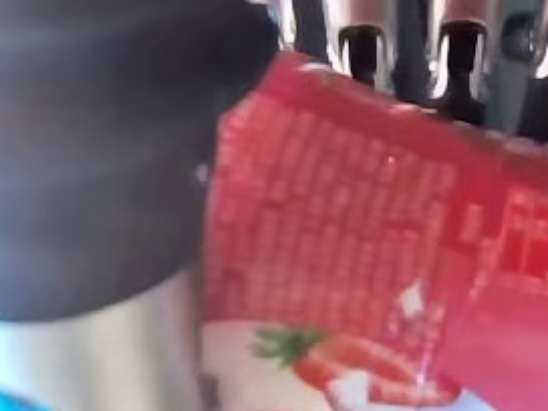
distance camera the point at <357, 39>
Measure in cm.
about 14.2 centimetres
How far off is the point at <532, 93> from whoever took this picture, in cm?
about 13.2 centimetres
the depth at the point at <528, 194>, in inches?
about 3.4 inches
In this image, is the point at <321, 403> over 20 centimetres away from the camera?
no
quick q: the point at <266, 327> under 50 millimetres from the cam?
no
